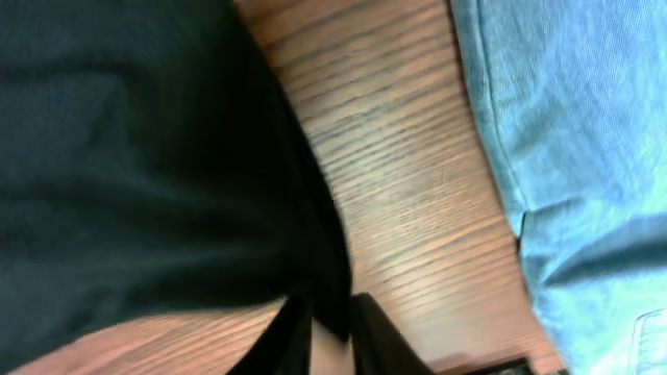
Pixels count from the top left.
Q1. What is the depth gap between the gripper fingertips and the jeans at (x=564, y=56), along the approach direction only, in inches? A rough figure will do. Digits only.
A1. 2

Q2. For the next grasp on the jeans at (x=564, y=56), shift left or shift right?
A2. right

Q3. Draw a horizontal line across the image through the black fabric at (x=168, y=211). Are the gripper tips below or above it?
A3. below

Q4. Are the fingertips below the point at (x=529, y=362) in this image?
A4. no

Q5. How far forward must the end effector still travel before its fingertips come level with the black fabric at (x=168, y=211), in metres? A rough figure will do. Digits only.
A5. 0.07

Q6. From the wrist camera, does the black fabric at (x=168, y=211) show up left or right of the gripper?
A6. left

